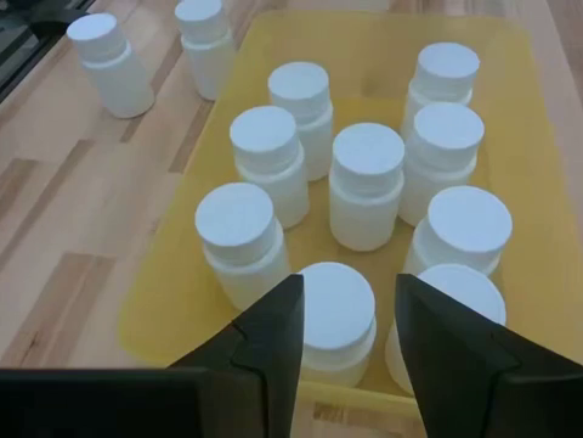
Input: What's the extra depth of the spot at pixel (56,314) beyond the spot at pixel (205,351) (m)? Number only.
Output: 0.175
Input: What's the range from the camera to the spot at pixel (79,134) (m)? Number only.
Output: 0.332
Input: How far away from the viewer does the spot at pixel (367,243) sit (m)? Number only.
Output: 0.231
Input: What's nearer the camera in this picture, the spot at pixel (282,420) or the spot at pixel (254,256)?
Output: spot at pixel (282,420)
